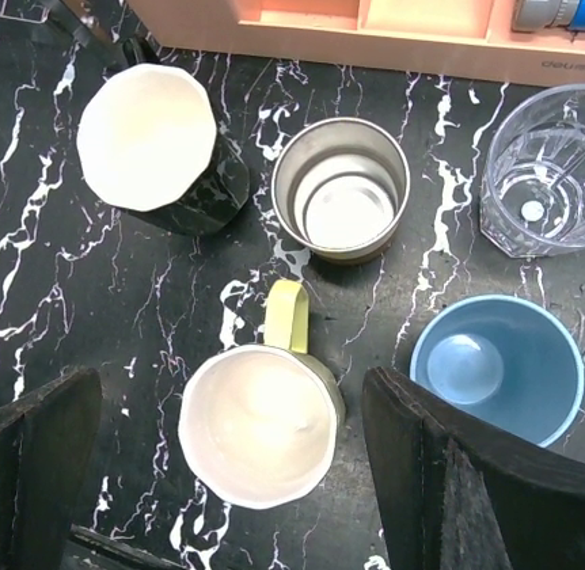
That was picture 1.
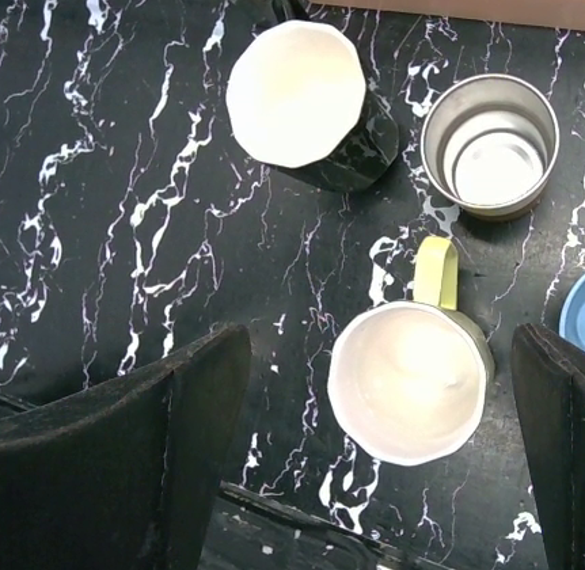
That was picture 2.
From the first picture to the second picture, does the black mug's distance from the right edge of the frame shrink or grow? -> shrink
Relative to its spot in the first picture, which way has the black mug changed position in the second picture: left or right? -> right
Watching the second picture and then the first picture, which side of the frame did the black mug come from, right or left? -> right
